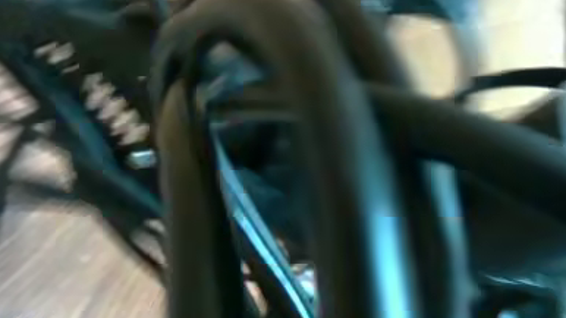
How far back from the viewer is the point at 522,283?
19.5 centimetres

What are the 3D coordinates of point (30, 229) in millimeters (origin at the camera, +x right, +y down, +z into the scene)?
(-167, 48, 334)

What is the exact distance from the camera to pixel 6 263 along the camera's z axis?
314mm

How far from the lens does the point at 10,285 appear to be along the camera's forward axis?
1.029 ft

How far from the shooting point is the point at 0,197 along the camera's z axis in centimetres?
32.1

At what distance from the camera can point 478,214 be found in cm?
15.8

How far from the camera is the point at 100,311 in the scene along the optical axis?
369 mm

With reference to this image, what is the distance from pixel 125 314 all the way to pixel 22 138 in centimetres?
15.3

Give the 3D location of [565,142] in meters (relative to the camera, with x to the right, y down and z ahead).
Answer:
(0.084, -0.005, 0.134)

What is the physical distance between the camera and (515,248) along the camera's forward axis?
155mm

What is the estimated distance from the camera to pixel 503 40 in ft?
2.598

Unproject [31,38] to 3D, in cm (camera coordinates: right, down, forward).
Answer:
(-7.4, -3.5, 15.3)

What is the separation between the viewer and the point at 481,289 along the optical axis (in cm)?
20.4
